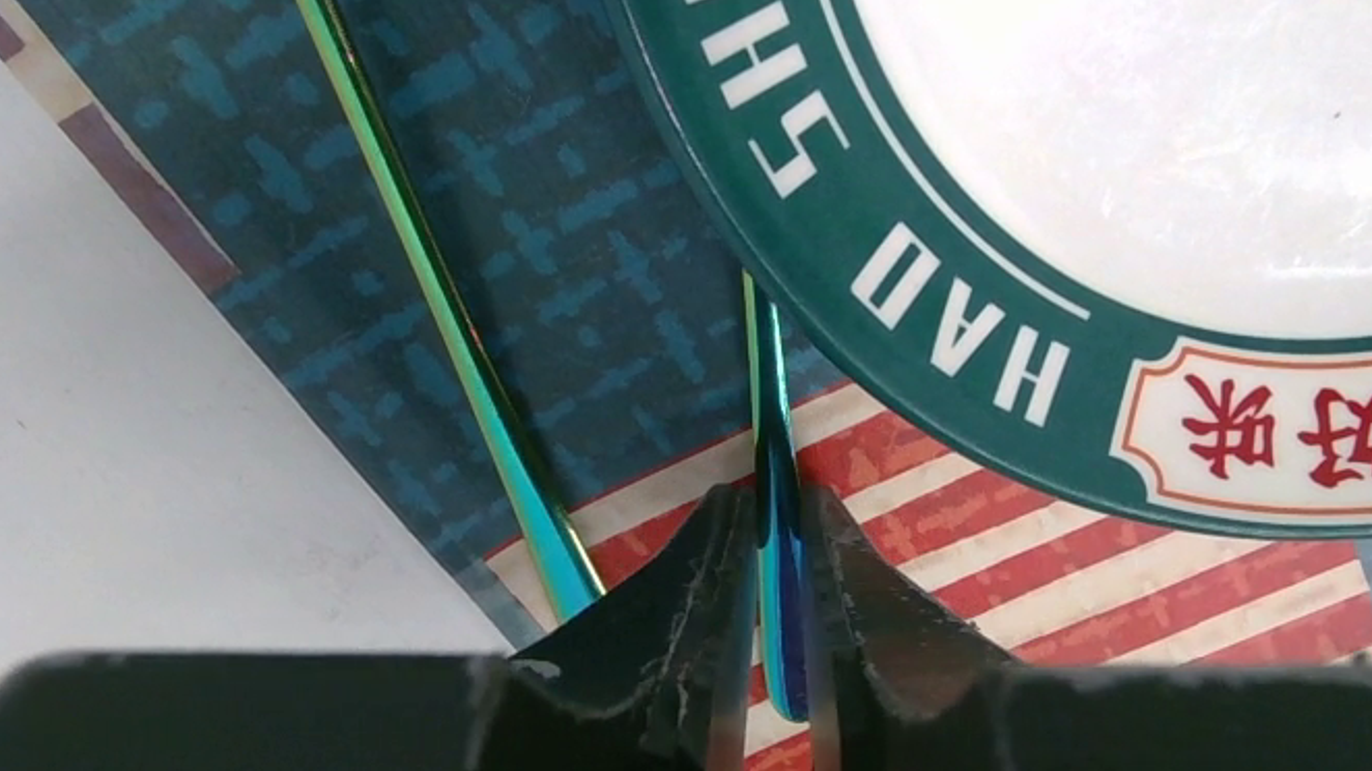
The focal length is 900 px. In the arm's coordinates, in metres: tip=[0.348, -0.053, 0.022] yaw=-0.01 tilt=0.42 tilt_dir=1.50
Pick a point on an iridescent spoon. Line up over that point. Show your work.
Iridescent spoon: pixel (556, 550)
Spot straight below the gripper: (775, 505)
Error right in the image: about -0.037 m
Error up in the image: about -0.007 m
Image right, in the arm's axes = (cos(yaw), sin(yaw)) = (cos(-0.01), sin(-0.01)) = (1.000, -0.010)
Image up, in the arm's axes = (-sin(yaw), cos(yaw)) = (0.010, 1.000)
Move = error right * image right + error up * image up = -0.037 * (1.000, -0.010) + (-0.007) * (0.010, 1.000) = (-0.037, -0.007) m
Target = tip + move = (0.348, -0.053) + (-0.037, -0.007) = (0.311, -0.060) m
Distance to move = sqrt((-0.037)^2 + (-0.007)^2) = 0.038 m
Already lined up (within 0.02 m)? 0.038 >= 0.02, so no
